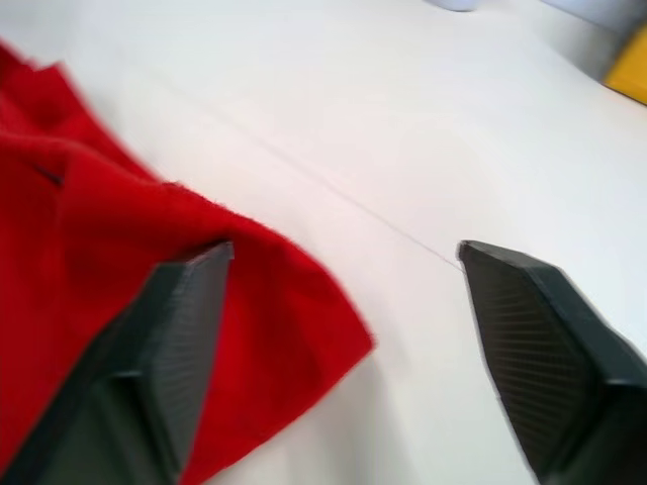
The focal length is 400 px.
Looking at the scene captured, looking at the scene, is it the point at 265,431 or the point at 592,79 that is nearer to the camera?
the point at 265,431

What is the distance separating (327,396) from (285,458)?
0.021 m

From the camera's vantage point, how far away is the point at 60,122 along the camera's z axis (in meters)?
0.178

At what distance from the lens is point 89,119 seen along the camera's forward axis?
17.9 cm

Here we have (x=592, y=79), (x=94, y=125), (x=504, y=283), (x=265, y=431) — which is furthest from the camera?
(x=592, y=79)

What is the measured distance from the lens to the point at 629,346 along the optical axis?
59 millimetres

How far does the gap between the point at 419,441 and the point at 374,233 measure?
8.4cm

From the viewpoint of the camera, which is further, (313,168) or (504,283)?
(313,168)

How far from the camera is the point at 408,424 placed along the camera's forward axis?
11.9 centimetres

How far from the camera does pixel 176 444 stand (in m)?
0.066

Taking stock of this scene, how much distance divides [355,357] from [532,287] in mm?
71

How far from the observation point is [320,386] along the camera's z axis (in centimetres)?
12.5

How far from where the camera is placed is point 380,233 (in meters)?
0.174

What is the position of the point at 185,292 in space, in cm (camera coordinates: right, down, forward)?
(-2.4, 0.9, 6.8)

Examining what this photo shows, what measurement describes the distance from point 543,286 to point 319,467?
83 millimetres

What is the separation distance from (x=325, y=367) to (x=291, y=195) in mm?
84

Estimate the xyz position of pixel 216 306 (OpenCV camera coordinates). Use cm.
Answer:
(-2.3, 1.5, 8.7)

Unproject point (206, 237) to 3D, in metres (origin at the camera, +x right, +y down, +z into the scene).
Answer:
(-0.028, 0.000, 0.093)

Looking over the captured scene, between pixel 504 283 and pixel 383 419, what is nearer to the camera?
pixel 504 283

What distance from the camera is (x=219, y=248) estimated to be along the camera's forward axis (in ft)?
0.283

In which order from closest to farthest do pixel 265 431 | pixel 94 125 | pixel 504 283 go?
pixel 504 283
pixel 265 431
pixel 94 125

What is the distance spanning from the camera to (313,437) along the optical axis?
116 mm
